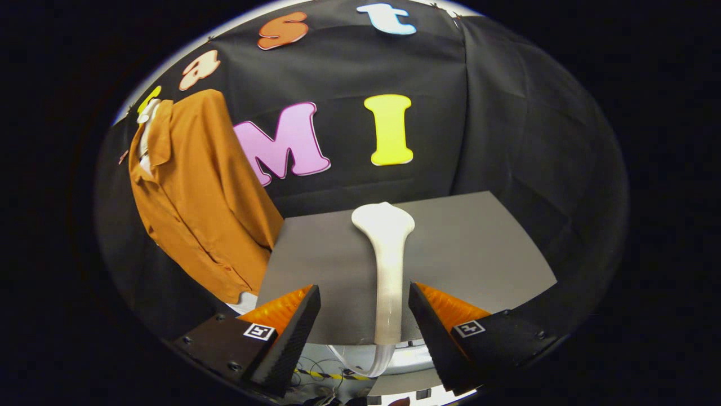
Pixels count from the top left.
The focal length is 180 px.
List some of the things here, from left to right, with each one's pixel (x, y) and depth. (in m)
1. pink letter: [295, 134], 0.566 m
2. white plastic handle: [387, 226], 0.291 m
3. yellow letter: [388, 110], 0.553 m

